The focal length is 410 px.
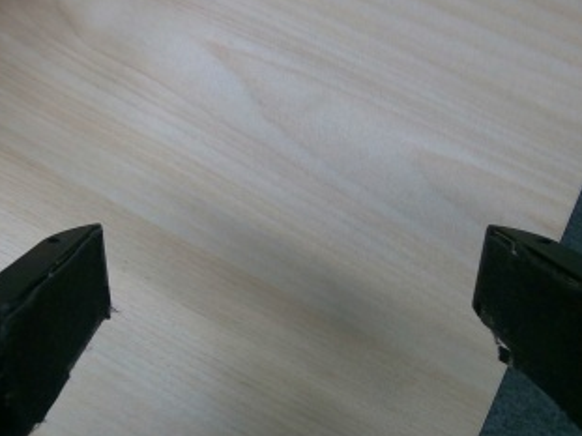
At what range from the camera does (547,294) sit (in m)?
0.075

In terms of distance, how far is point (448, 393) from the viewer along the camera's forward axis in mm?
141

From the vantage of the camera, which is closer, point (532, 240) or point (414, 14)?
point (532, 240)

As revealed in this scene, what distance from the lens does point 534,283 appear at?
78mm

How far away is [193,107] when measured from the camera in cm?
14.8

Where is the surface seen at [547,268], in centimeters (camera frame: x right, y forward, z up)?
(4.5, 7.6, -0.9)

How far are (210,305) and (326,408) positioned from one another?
52 mm

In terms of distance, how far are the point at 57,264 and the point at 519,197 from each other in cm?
14.6

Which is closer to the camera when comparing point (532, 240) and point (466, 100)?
point (532, 240)

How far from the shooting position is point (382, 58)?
154 millimetres

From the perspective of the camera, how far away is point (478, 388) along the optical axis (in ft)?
0.463

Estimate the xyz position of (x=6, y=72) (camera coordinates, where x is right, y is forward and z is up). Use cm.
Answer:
(-10.9, 14.5, 5.6)

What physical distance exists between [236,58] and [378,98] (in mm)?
55

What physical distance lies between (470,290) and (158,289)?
10.8cm

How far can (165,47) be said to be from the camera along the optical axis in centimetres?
15.1

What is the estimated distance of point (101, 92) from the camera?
147 mm

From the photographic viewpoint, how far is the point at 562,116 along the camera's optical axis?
15.4 cm

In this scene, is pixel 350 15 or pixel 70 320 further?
pixel 350 15

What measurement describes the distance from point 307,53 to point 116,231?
96 millimetres

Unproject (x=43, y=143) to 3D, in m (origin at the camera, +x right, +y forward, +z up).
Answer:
(-0.092, 0.143, 0.028)

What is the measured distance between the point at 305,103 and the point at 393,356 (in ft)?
0.308
